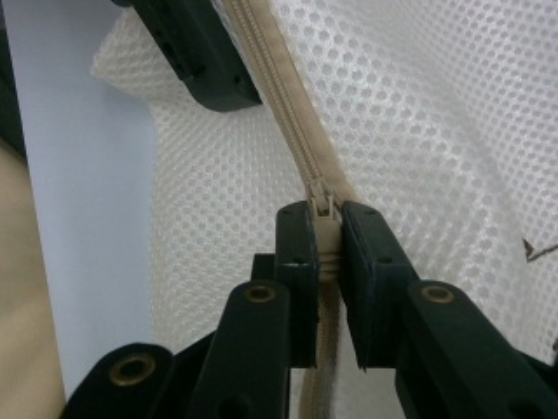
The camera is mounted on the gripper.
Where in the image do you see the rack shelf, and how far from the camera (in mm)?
There isn't a rack shelf in this view.
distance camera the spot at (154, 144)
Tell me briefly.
161 mm.
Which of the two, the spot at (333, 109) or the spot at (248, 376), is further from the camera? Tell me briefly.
It would be the spot at (333, 109).
